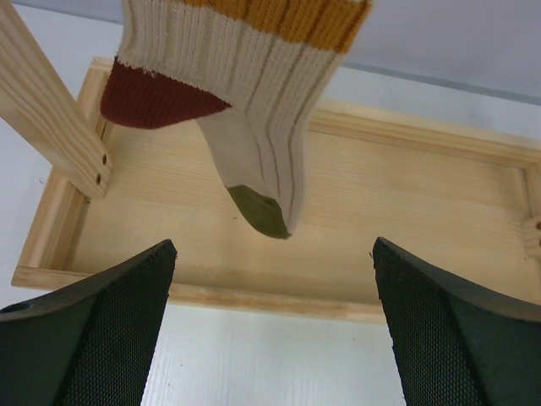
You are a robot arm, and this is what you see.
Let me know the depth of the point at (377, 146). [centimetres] 42.5
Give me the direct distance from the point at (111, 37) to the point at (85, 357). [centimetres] 45.0
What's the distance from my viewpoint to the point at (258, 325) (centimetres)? 33.4
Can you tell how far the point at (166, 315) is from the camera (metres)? 0.322
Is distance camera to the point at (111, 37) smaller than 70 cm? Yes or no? yes
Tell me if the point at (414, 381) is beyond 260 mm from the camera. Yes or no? no
